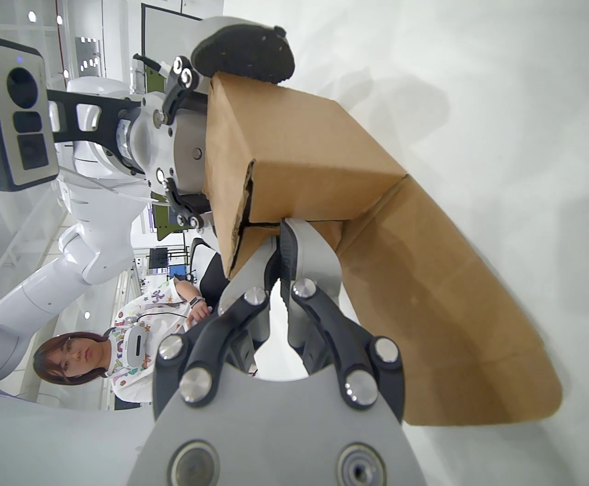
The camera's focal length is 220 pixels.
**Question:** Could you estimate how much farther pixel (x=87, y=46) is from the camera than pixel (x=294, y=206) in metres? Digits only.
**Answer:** 4.111

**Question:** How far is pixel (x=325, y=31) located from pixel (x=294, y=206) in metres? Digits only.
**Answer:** 0.142

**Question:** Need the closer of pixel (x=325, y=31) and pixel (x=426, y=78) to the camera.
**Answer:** pixel (x=426, y=78)

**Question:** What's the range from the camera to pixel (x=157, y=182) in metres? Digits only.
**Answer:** 0.158

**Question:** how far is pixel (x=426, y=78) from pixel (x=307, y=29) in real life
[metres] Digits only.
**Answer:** 0.130

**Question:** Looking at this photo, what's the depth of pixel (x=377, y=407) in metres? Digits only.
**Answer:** 0.054

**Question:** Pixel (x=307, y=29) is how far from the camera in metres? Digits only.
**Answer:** 0.168

